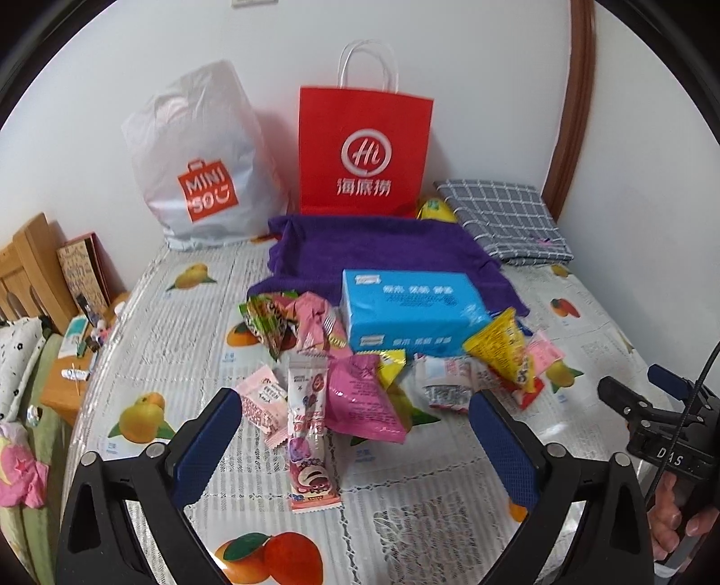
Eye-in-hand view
Need to know the nearer one: the white plastic bag @ column 203, row 166 or the purple towel @ column 383, row 247.

The white plastic bag.

How much more distant from the viewpoint is the red paper bag @ column 365, row 152 than the magenta pouch @ column 365, row 398, in cm?

That's about 21.7 cm.

How far off is the point at column 546, row 355 from whoever took this picture, in cm?

28.2 cm.

Between the point at column 420, row 259 and the blue box @ column 412, row 310, which is nearer the lens?

The blue box @ column 412, row 310 is nearer the lens.

Okay, how far behind the point at column 519, row 449 does the long pink strawberry bar @ column 309, row 432 sit, in cm?

The long pink strawberry bar @ column 309, row 432 is 11.2 cm farther back.

Give me the range from the camera to the yellow pouch @ column 502, row 351. [cm]

24.6 cm from the camera.

Going by depth from the camera, is the point at column 554, row 137 the nearer one relative to the point at column 431, row 86? Yes or no?

no

